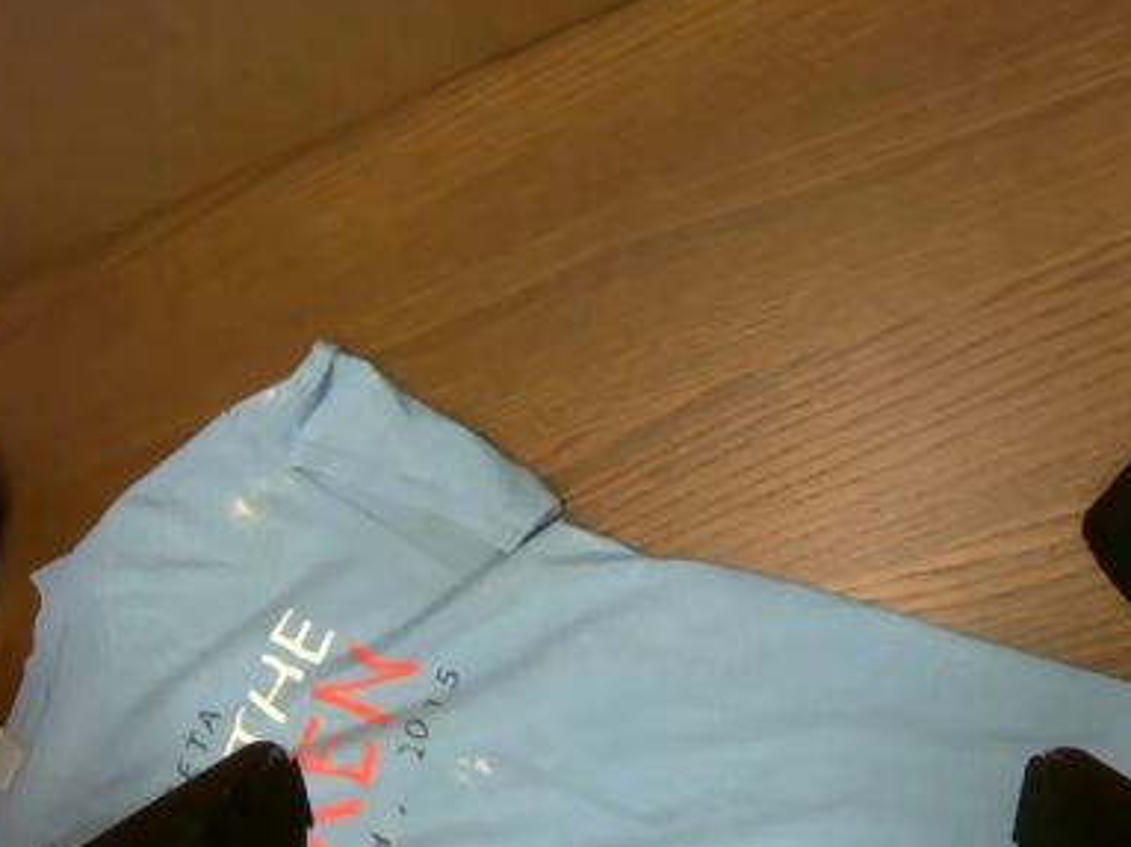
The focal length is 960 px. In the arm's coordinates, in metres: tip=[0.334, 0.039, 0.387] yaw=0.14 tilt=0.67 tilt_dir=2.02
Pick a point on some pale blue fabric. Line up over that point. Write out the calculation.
Pale blue fabric: pixel (704, 801)
Going straight down, the gripper lands at: (849, 680)
Error right in the image ≈ -0.073 m
Error up in the image ≈ -0.060 m
Image right, in the arm's axes = (cos(yaw), sin(yaw)) = (cos(0.14), sin(0.14)) = (0.990, 0.140)
Image up, in the arm's axes = (-sin(yaw), cos(yaw)) = (-0.140, 0.990)
Move = error right × image right + error up × image up = -0.073 × (0.990, 0.140) + (-0.060) × (-0.140, 0.990) = (-0.064, -0.070) m
Target = tip + move = (0.334, 0.039) + (-0.064, -0.070) = (0.270, -0.031) m
Distance to move = √((-0.064)² + (-0.070)²) = 0.095 m
Lined up before moving (within 0.02 m)? 0.095 ≥ 0.02, so no
